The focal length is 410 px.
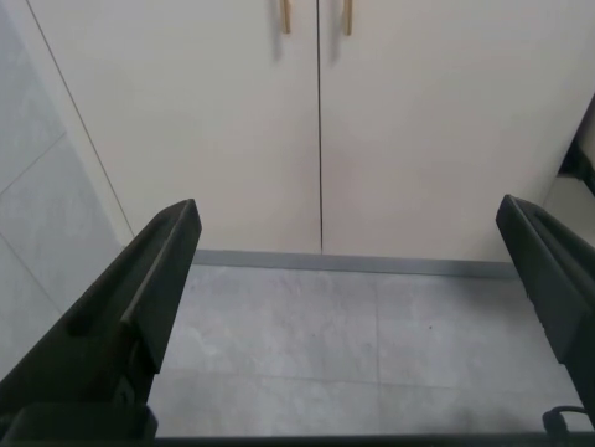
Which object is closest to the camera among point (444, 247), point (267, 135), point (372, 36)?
point (372, 36)

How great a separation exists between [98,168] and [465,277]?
825 mm

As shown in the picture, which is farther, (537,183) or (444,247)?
(444,247)

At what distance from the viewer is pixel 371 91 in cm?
60.8

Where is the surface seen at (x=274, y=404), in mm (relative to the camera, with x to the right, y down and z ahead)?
(-43, 336, 747)

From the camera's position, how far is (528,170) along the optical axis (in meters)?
0.673

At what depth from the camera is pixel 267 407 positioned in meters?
0.742

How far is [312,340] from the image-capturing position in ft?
2.765

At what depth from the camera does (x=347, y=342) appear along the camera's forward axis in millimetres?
836

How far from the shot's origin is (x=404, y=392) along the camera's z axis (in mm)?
750

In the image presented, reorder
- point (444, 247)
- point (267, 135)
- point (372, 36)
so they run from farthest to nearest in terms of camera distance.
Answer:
point (444, 247)
point (267, 135)
point (372, 36)

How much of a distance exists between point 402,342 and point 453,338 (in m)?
0.108

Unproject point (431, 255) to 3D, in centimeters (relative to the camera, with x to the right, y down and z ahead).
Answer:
(28.4, 6.7, 83.8)

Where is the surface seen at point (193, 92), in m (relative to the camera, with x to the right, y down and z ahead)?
(-0.162, -0.204, 0.641)

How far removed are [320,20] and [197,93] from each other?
22.2 centimetres

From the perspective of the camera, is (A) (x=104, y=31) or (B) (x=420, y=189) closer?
(A) (x=104, y=31)

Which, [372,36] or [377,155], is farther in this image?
[377,155]

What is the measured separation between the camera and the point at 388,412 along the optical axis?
0.725 m

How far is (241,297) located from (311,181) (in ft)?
1.151

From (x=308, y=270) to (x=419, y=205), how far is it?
0.346 m

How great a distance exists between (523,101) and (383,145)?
0.725 feet

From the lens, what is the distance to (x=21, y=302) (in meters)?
0.636

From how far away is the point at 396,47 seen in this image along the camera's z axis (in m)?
0.560
